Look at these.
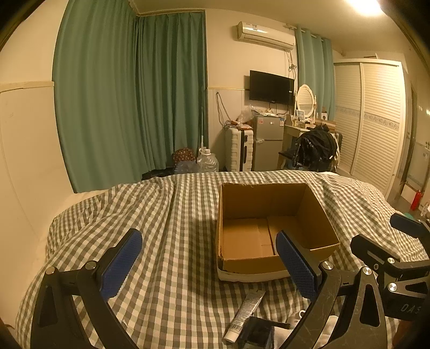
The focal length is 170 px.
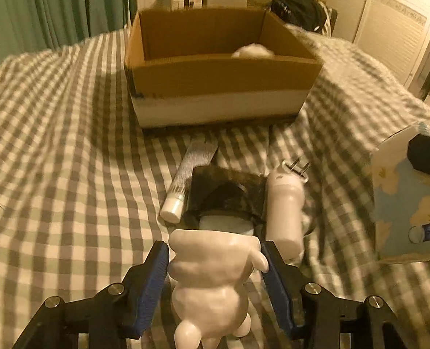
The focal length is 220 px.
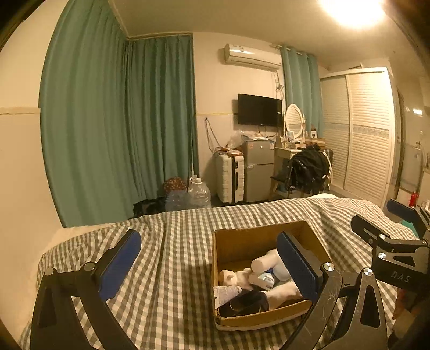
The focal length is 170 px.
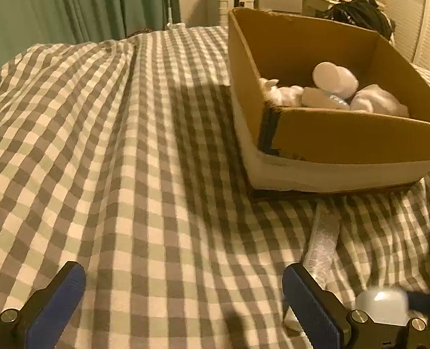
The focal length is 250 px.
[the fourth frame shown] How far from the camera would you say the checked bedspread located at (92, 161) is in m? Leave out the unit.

0.2

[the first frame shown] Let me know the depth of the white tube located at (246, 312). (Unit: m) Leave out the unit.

0.2

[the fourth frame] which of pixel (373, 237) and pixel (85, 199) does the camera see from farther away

pixel (373, 237)

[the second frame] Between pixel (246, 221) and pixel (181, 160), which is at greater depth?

pixel (181, 160)

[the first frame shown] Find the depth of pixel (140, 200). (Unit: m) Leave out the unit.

0.4

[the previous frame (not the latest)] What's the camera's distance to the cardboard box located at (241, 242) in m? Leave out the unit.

0.3

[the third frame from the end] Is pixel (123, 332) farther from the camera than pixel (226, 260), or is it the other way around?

pixel (226, 260)

